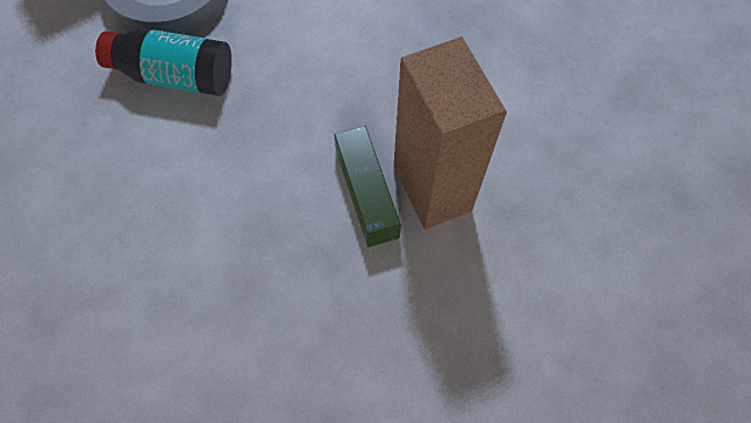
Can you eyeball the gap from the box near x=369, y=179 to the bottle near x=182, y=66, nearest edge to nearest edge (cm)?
10.7 centimetres.
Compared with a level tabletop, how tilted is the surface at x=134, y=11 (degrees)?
1 deg.
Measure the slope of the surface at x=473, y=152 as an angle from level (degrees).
90 deg.
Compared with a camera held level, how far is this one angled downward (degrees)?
66 deg.
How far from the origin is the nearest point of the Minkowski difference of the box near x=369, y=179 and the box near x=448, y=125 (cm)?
1.5 centimetres.
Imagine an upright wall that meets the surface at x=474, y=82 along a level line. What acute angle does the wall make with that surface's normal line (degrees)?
0 deg.
